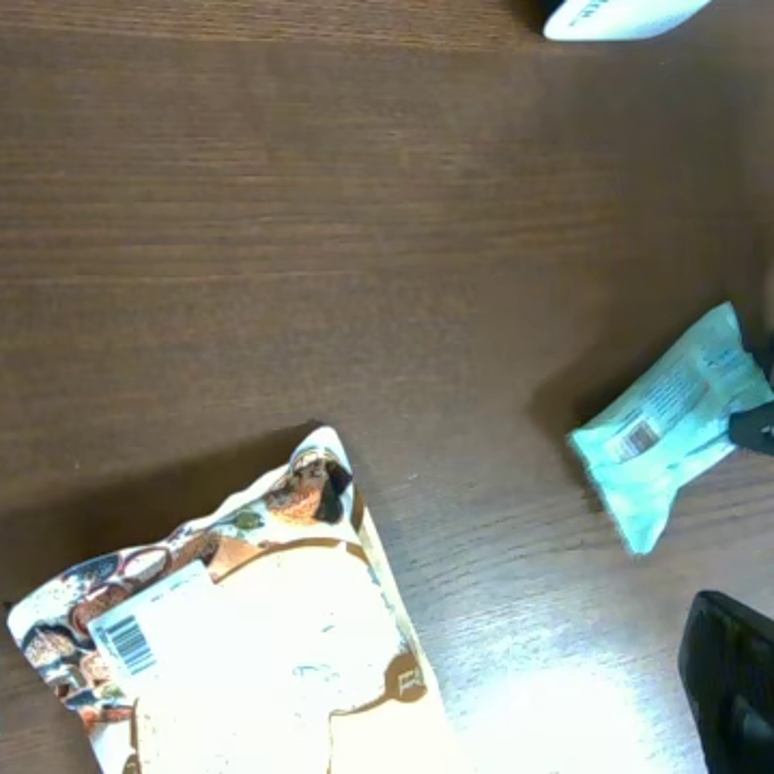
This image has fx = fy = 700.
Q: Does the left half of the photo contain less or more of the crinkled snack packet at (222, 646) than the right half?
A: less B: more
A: B
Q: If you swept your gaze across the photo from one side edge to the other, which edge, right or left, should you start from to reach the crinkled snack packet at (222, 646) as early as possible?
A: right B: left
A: B
